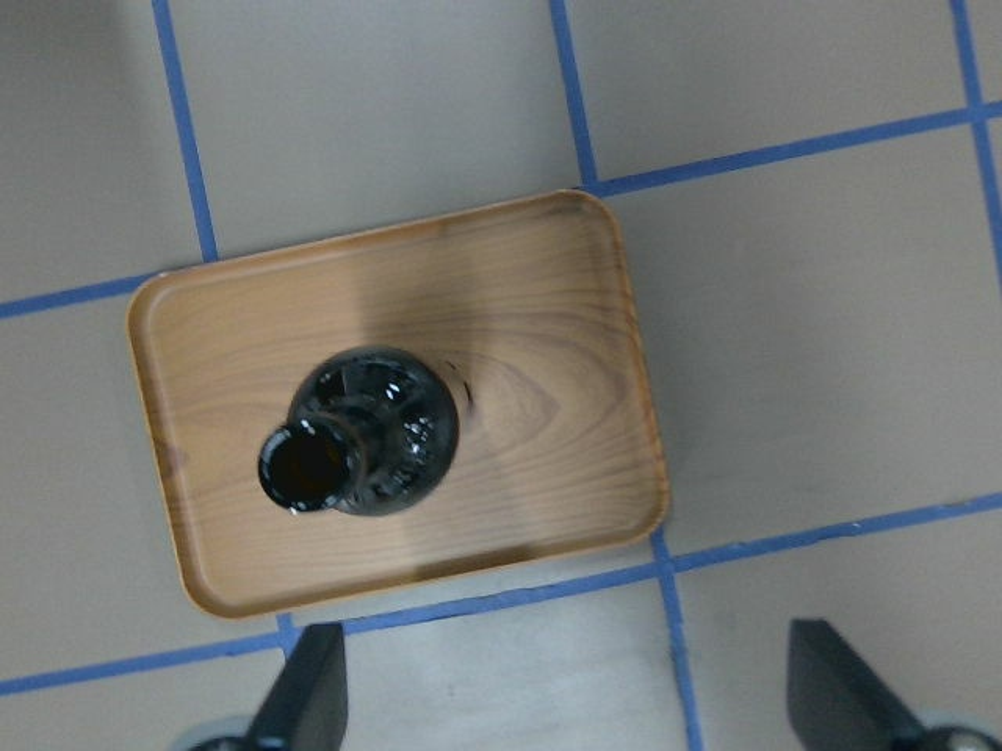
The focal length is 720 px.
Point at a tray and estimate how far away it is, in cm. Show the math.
Pixel: (506, 290)
Edge pixels: (156, 454), (642, 357)
Span in pixels = √((642 - 156)² + (454 - 357)²) = 496 px
Physical span ≈ 31.2 cm
Distance from the camera = focal length · physical span / span in pixels = 720 · 31.2 / 496 = 45.3 cm
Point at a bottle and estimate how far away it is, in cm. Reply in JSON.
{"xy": [318, 468], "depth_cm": 23.4}
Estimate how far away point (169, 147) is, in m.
0.456
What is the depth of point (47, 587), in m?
0.466
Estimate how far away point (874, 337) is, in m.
0.455
